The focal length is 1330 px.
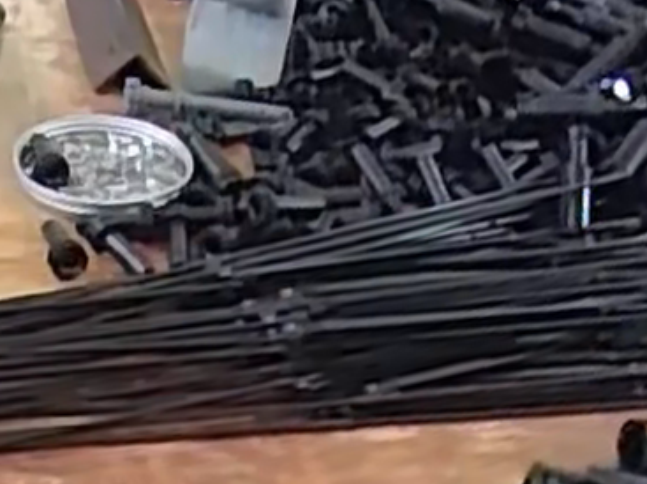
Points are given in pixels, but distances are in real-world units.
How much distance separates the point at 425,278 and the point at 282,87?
0.187 metres

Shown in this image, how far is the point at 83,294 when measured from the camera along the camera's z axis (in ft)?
1.897

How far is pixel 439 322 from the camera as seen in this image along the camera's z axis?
0.594 meters

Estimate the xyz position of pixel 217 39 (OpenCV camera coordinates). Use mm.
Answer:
(-68, -131, 856)

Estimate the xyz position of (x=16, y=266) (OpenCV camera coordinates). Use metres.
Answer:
(-0.139, 0.012, 0.595)

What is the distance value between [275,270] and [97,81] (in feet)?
0.724

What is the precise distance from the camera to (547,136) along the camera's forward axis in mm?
715

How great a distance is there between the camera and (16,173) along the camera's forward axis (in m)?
0.651

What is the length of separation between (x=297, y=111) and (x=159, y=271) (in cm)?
17.2

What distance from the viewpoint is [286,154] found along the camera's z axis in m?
0.708

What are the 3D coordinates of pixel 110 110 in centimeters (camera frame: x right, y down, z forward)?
(-11.7, -7.3, 72.5)

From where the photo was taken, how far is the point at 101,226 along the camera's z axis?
2.027ft

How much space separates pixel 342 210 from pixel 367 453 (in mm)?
157

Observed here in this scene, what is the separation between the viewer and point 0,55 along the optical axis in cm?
78.4

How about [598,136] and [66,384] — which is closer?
[66,384]

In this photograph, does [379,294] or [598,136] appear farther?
[598,136]

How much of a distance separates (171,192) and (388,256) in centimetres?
11.4

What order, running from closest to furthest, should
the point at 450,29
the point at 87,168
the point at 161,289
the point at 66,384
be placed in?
the point at 66,384
the point at 161,289
the point at 87,168
the point at 450,29

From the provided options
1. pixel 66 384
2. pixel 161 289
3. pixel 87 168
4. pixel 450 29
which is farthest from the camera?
pixel 450 29

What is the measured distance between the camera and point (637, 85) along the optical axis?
74.3 centimetres

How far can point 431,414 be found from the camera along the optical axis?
0.563 metres

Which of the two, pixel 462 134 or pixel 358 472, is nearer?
pixel 358 472

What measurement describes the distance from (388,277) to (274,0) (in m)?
0.295
